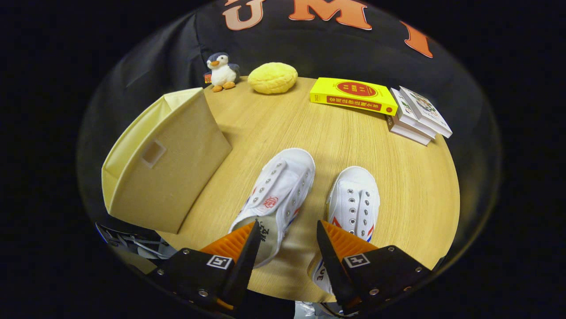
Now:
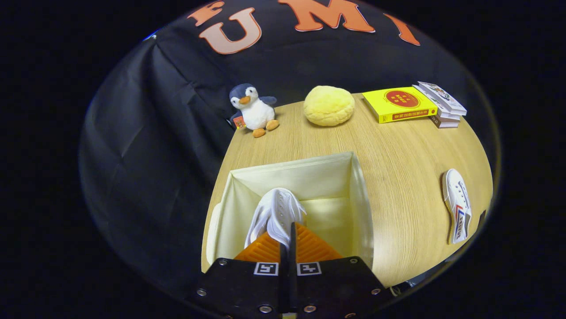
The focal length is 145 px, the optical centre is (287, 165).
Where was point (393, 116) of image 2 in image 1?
[328, 98]
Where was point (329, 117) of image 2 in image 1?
[260, 84]
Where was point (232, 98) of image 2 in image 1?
[207, 60]
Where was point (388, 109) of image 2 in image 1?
[326, 91]
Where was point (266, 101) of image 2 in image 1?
[231, 67]
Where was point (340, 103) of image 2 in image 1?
[273, 74]
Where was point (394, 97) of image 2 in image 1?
[347, 86]
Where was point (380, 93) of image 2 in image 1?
[336, 80]
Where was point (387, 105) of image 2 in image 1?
[329, 88]
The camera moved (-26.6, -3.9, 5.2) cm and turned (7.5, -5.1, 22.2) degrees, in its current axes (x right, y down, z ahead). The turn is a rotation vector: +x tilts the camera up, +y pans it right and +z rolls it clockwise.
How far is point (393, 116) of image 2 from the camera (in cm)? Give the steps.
Match in image 1: (328, 98)
Lens distortion: too large to triangulate
Depth ≈ 34.0 cm
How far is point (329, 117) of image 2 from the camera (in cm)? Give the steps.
Match in image 1: (260, 84)
Lens distortion: too large to triangulate
Depth ≈ 38.7 cm
